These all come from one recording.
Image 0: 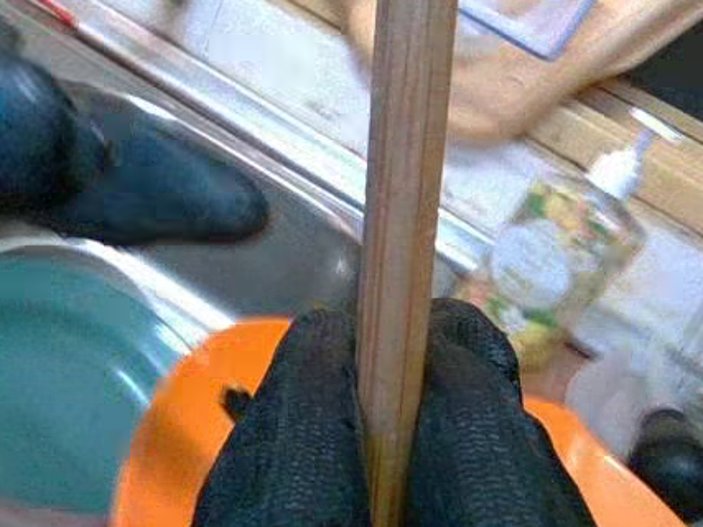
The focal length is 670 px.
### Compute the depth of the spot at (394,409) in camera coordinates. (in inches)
2.8 in

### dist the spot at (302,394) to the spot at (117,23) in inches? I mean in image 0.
26.8 in

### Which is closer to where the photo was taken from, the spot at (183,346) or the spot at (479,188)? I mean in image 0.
The spot at (183,346)

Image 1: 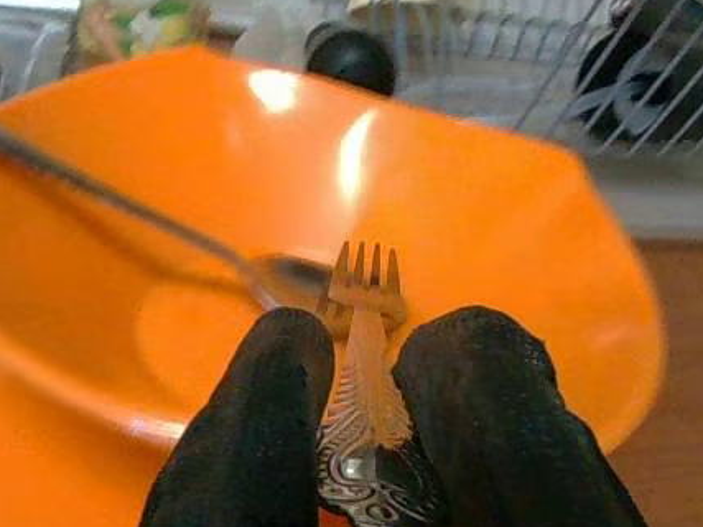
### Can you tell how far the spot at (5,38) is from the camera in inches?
16.1 in

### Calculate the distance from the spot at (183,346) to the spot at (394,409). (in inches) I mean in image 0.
16.7 in

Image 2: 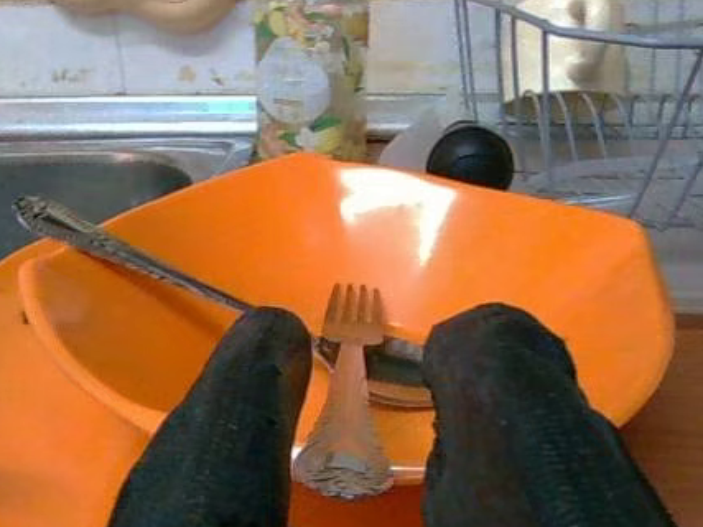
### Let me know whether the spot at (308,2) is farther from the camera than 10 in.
Yes

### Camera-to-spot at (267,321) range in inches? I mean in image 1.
3.6 in

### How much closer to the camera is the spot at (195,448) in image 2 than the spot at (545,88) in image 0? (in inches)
18.9 in

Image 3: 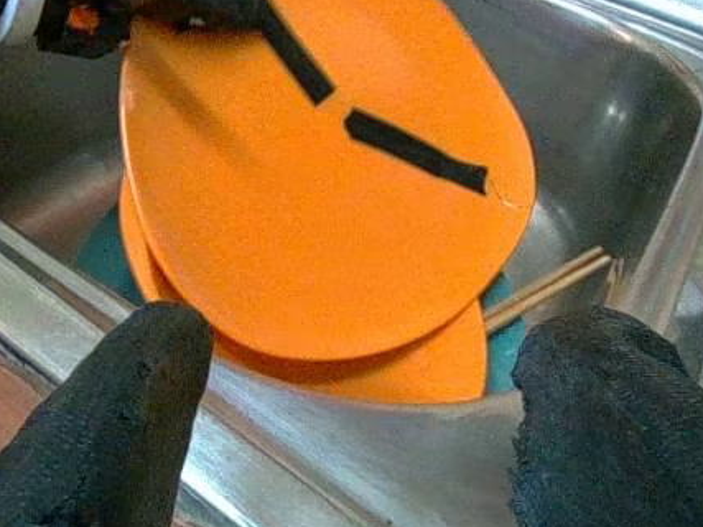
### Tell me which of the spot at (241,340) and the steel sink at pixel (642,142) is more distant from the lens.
The steel sink at pixel (642,142)

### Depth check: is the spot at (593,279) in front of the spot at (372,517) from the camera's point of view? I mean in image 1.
No

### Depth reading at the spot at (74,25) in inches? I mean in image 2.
23.2 in

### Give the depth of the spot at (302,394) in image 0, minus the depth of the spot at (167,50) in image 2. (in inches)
-20.6 in

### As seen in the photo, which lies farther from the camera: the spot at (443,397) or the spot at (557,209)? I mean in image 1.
The spot at (557,209)

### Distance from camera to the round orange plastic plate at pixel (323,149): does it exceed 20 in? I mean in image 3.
No

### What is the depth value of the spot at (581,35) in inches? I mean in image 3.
17.3 in

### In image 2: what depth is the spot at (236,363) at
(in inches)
3.3 in

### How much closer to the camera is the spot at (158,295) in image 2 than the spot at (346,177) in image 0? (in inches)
14.0 in

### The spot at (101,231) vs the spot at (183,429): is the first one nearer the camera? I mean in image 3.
No

